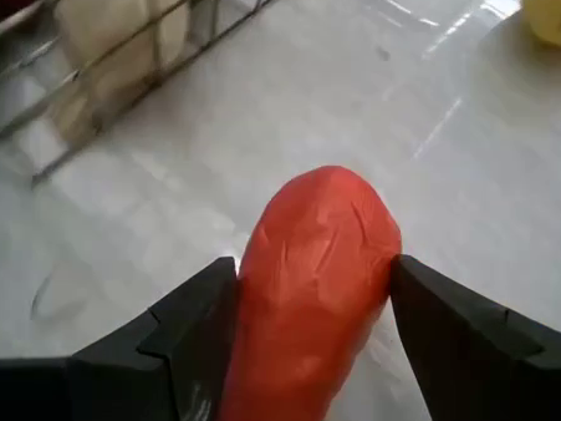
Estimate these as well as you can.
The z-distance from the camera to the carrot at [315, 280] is ninety-nine millimetres.
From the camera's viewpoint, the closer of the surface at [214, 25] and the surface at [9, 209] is the surface at [9, 209].
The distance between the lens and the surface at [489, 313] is seventy-three millimetres.
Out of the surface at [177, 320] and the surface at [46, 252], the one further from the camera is the surface at [46, 252].
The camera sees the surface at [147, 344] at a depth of sixty-two millimetres.
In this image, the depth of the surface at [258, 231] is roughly one hundred twelve millimetres.
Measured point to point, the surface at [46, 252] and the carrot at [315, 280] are one hundred eight millimetres apart.
